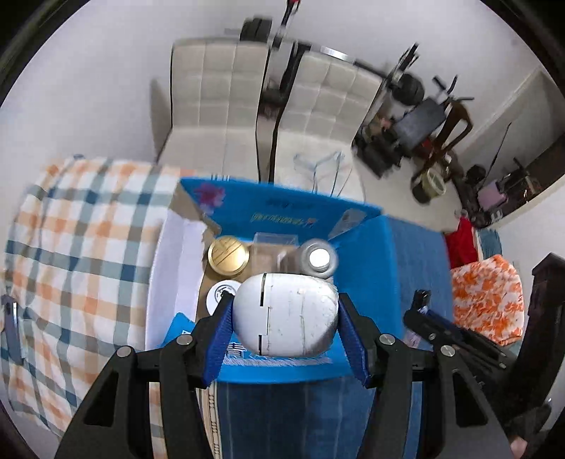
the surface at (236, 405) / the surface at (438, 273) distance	57 cm
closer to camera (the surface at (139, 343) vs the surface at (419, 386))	the surface at (139, 343)
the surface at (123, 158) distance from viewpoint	69 cm
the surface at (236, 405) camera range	27 cm
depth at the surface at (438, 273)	48 cm
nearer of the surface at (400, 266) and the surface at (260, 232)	the surface at (260, 232)
